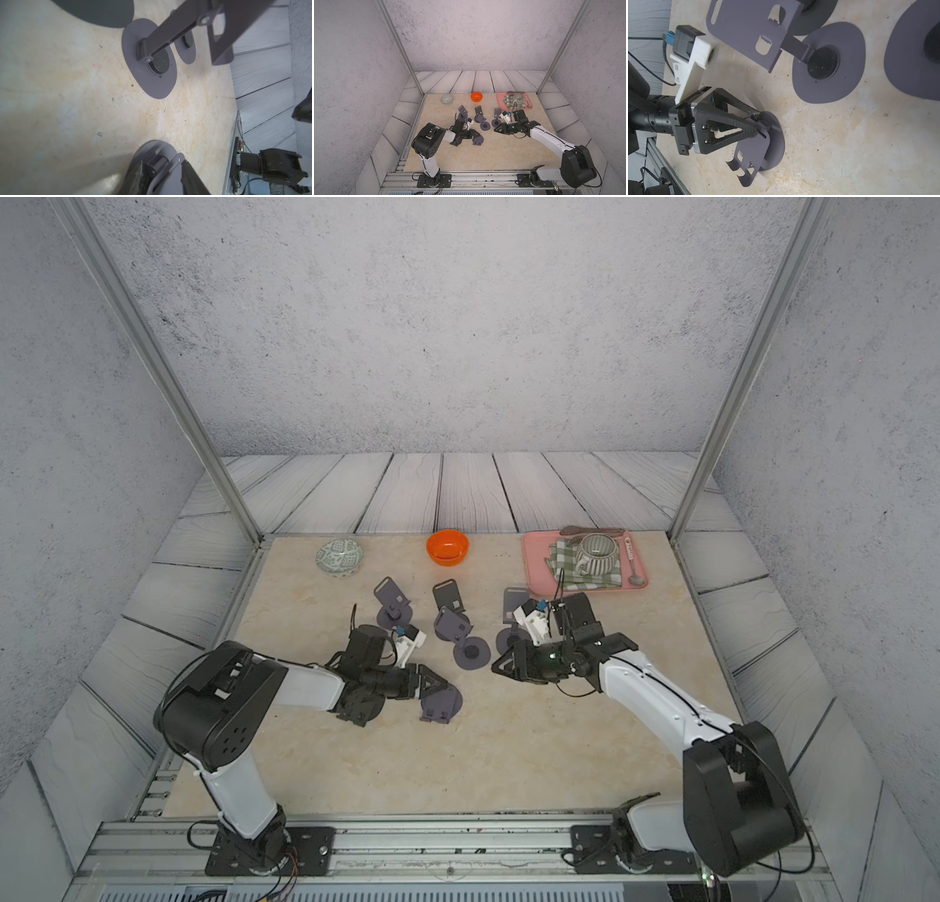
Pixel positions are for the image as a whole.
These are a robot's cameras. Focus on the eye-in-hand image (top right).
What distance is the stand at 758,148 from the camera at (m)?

0.233 m

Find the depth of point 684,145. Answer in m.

0.196 m

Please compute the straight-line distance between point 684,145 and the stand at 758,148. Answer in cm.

9.9 cm

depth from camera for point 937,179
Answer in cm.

15.1 cm

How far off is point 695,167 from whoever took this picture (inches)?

14.1 in

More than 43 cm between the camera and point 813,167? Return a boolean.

false

